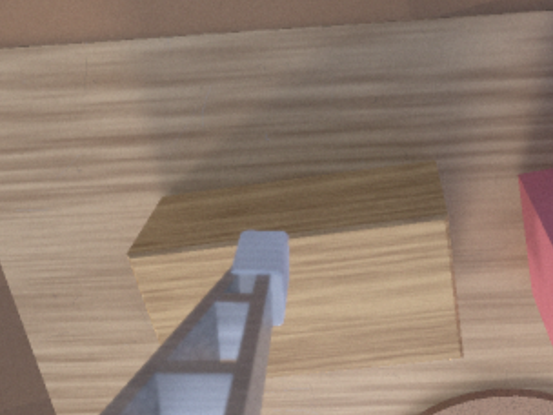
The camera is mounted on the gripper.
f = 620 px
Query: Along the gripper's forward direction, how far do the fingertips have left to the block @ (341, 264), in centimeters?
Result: roughly 3.0 cm
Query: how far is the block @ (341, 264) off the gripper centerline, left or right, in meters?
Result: left by 0.023 m
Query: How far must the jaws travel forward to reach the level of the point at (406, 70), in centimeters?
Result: roughly 6.5 cm
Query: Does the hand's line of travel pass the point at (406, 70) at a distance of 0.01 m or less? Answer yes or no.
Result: no
